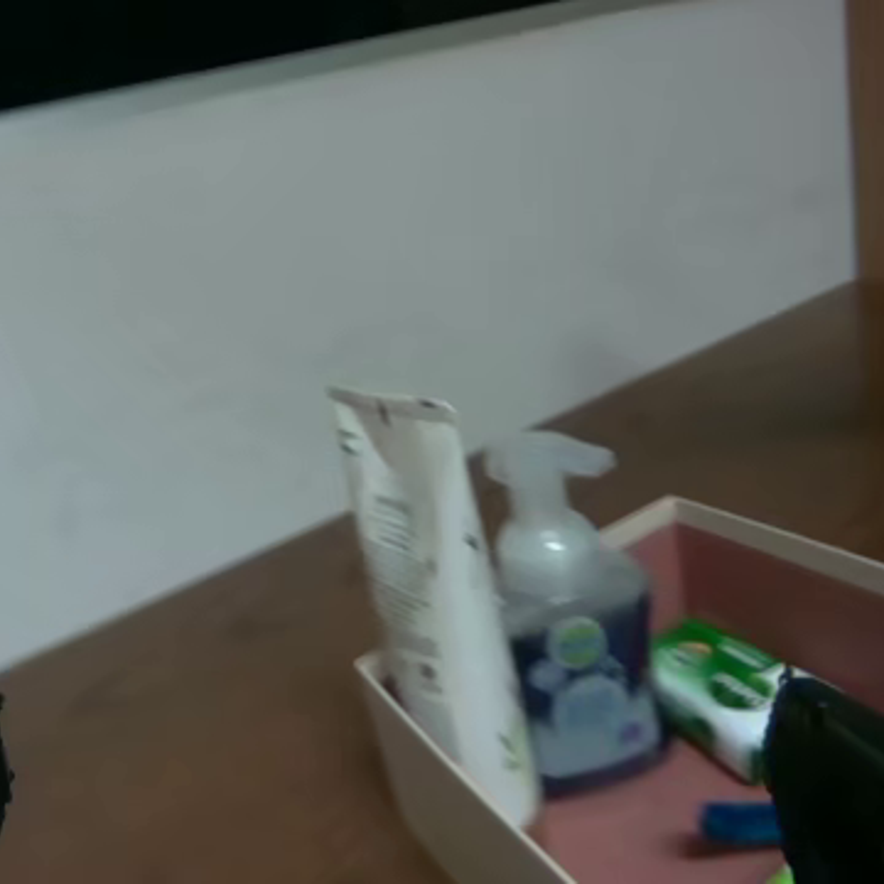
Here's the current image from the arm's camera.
The straight-line distance between the gripper tips and the bottle seen at <573, 585> is 25 centimetres.
